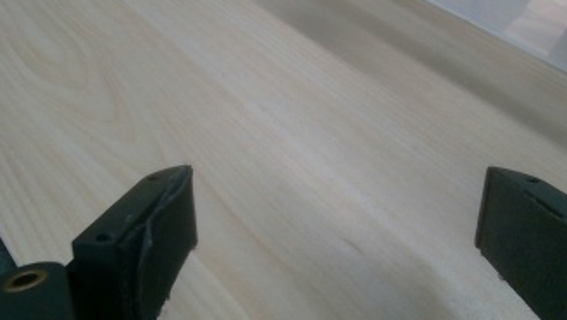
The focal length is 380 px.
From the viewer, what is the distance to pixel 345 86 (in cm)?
16.9

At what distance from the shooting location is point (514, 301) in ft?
0.393

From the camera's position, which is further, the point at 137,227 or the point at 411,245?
the point at 411,245

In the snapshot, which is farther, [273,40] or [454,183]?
[273,40]

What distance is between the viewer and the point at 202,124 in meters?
0.168

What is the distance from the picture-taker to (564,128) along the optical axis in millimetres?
147

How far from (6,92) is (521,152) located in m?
0.240

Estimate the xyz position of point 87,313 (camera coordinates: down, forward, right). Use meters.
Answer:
(0.027, 0.066, -0.034)

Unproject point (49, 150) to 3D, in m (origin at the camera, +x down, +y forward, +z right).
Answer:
(-0.004, 0.172, -0.105)

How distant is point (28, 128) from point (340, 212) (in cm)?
15.0

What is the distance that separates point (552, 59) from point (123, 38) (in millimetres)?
210

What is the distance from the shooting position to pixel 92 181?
0.529ft

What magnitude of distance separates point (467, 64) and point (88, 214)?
17.6cm

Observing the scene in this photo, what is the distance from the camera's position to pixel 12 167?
17.0cm

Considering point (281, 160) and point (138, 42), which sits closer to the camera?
point (281, 160)

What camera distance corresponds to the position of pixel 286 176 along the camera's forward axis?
15.1 cm

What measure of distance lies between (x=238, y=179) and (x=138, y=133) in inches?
2.10

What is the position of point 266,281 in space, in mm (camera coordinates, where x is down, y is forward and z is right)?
(43, 133, -6)

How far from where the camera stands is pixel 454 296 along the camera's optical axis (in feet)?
0.402

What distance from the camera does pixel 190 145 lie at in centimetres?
16.4

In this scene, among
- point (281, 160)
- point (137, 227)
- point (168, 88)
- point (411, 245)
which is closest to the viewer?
point (137, 227)

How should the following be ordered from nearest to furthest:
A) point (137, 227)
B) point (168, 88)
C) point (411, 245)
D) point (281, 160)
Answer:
1. point (137, 227)
2. point (411, 245)
3. point (281, 160)
4. point (168, 88)

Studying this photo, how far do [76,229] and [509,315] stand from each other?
161mm
